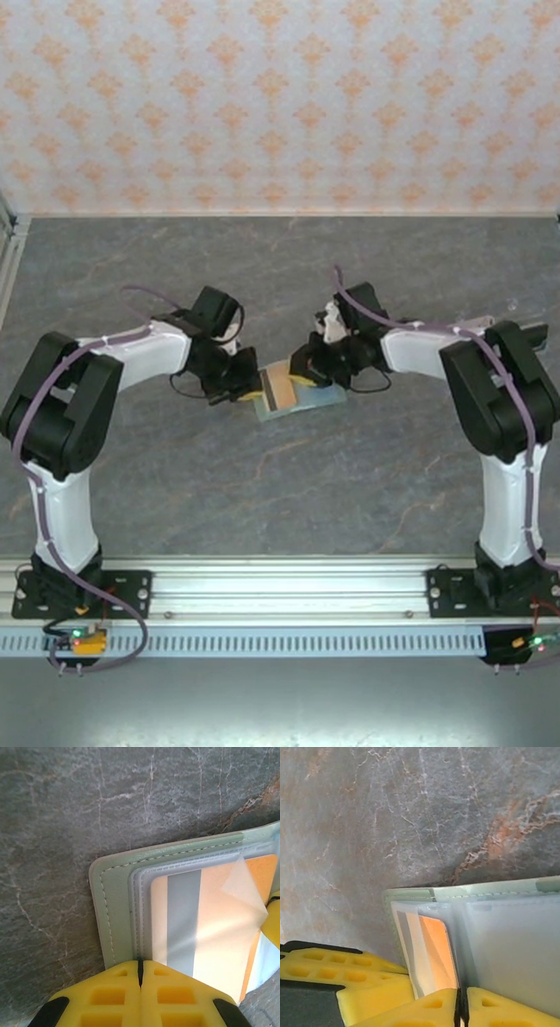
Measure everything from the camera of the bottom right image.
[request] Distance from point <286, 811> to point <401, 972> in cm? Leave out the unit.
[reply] 22.2
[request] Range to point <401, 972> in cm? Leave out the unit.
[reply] 14.9
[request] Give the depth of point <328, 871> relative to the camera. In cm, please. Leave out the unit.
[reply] 23.7
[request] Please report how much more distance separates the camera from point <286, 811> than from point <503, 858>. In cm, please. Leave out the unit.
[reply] 21.5
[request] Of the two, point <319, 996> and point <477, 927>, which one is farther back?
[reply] point <319, 996>
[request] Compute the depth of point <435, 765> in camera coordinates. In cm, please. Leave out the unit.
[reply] 9.9
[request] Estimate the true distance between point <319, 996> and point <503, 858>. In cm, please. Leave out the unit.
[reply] 8.8
